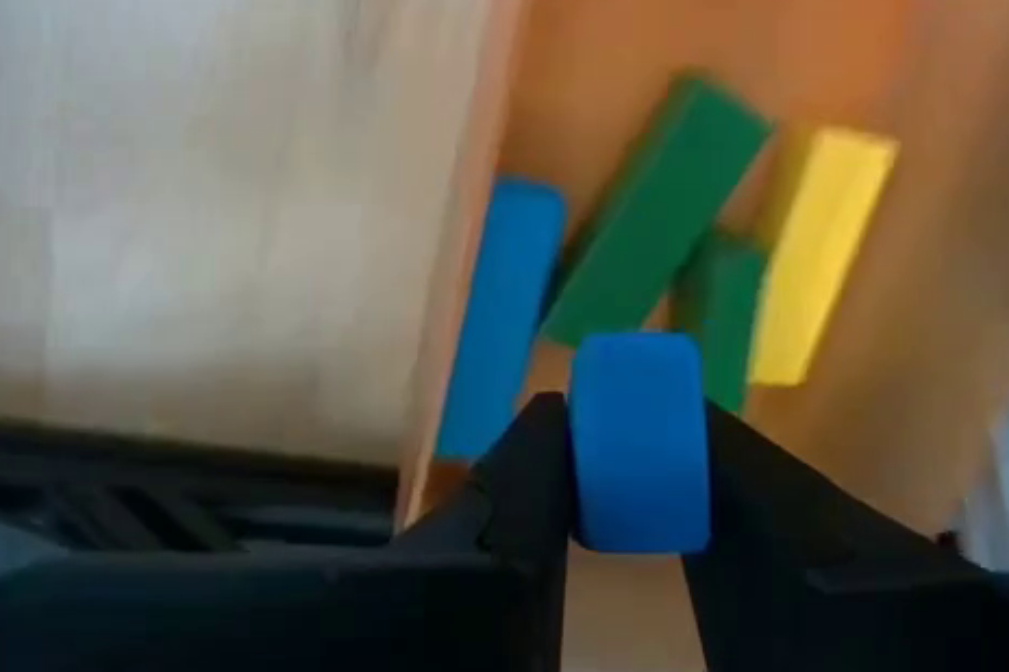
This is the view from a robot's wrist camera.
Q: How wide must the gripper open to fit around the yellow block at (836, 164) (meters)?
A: about 0.025 m
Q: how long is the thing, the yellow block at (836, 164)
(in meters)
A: about 0.059 m
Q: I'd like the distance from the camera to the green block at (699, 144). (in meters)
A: about 0.158 m
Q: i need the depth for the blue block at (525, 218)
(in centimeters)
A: about 15.5 cm
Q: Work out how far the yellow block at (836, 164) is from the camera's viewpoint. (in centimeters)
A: about 16.5 cm
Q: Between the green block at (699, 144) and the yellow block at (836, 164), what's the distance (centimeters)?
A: about 3.5 cm
